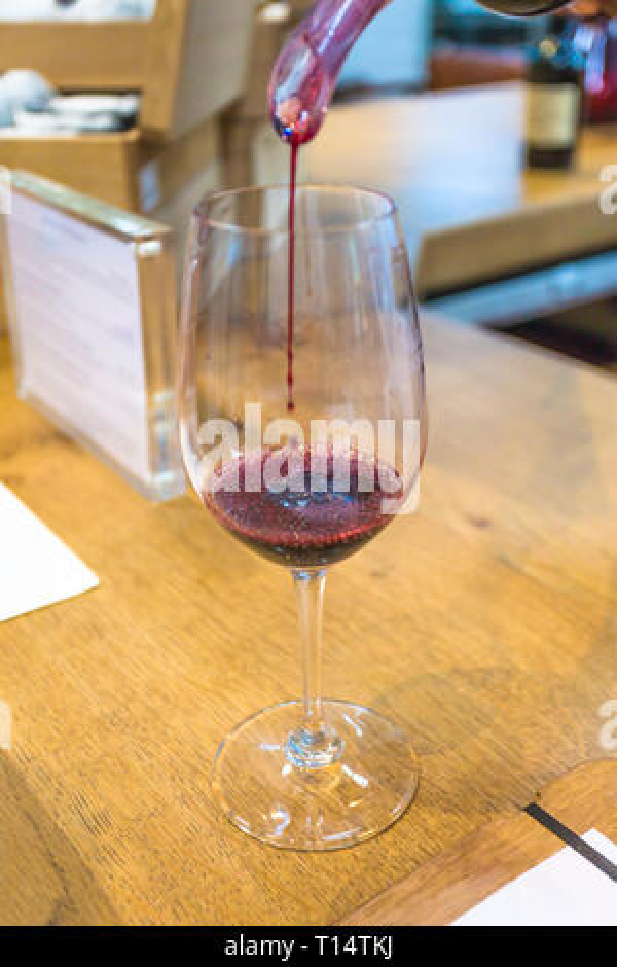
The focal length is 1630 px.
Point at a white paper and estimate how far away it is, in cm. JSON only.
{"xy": [81, 330], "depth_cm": 93.9}
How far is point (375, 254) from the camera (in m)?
0.60
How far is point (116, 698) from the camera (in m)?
0.72
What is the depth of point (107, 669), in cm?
74.5
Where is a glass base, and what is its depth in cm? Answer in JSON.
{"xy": [321, 789], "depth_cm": 67.8}
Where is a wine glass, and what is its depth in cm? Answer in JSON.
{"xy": [303, 470], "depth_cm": 63.5}
